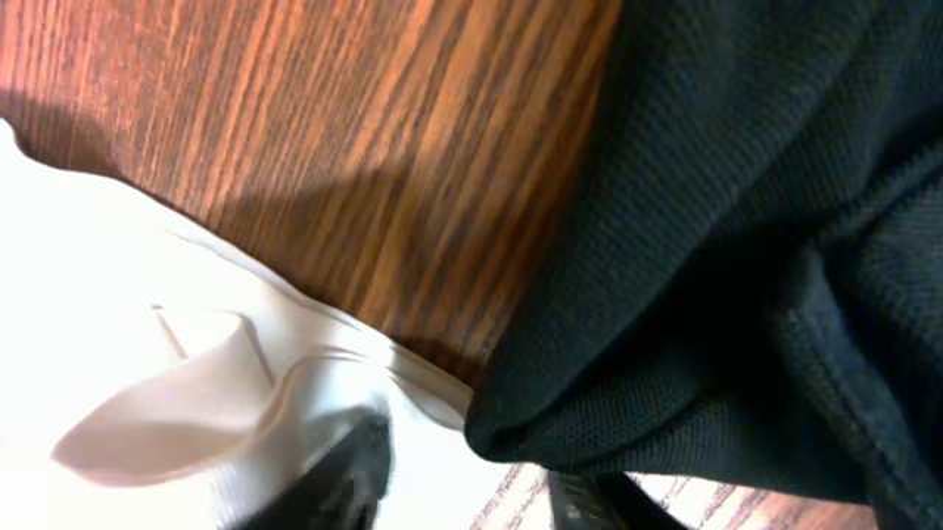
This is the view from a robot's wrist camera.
The white cloth @ (187,377): how do the jaws need to move on all three axes to get there? [centimetres]
=> left: 6.4 centimeters, up: 0.2 centimeters and forward: 1.6 centimeters
